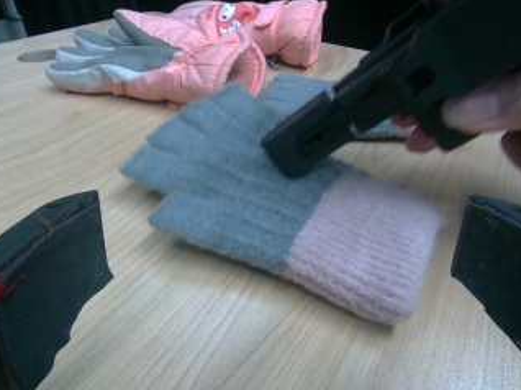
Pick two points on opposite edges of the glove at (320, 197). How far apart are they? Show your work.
Physical span ≈ 15.5 cm
Edges: (159, 128), (432, 245)
Span in pixels = √((432 - 159)² + (245 - 128)²) = 297 px
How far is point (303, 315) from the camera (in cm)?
14.7
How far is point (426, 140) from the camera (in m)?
0.182
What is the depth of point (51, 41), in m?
0.451
